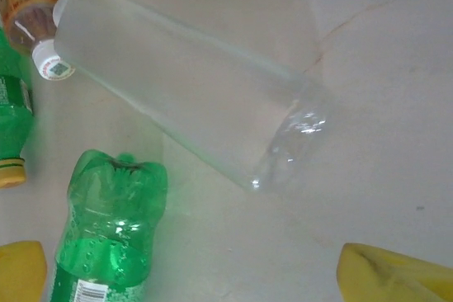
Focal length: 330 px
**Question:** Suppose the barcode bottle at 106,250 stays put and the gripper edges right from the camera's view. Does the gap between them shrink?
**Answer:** no

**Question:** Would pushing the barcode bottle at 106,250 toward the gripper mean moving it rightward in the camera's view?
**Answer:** yes

